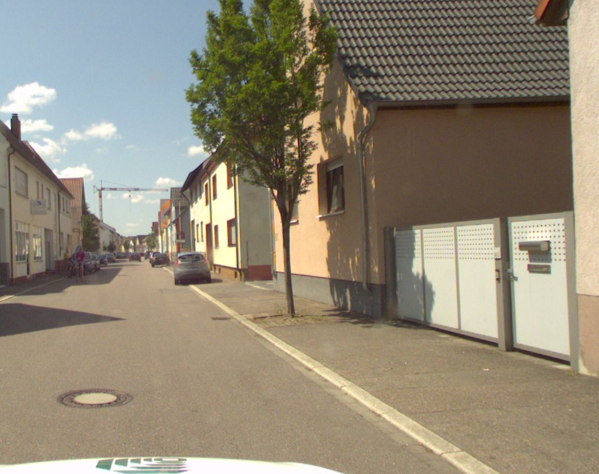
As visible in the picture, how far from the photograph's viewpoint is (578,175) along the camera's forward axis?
23.6 feet

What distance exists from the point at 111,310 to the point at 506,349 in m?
9.16

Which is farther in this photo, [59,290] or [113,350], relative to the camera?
[59,290]

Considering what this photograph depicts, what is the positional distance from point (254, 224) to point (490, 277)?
16.5 meters

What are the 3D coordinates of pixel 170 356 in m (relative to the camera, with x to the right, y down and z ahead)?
(-1.89, 1.72, 7.90)

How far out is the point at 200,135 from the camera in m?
12.6

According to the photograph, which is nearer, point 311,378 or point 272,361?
point 311,378

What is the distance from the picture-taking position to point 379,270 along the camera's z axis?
38.5 feet

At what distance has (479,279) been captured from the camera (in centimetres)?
911

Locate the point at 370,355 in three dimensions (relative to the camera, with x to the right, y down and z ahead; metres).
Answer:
(0.83, 1.58, 8.07)

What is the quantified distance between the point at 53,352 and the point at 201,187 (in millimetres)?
34044

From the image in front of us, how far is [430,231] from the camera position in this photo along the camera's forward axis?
10295mm

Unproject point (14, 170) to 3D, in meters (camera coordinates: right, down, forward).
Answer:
(-14.82, -3.50, 26.37)

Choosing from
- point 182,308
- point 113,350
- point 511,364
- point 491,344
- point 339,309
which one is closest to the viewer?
point 511,364

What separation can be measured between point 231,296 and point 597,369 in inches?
482

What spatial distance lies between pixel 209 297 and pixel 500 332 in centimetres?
1073

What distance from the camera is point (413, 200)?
39.1ft

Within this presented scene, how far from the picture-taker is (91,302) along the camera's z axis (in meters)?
15.9

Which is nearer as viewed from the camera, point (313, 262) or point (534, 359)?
point (534, 359)

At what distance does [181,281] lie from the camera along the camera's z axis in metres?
27.5

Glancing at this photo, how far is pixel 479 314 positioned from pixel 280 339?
2.88 meters

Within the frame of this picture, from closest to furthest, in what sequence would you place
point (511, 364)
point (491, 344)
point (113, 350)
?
point (511, 364)
point (113, 350)
point (491, 344)

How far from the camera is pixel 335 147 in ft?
44.4
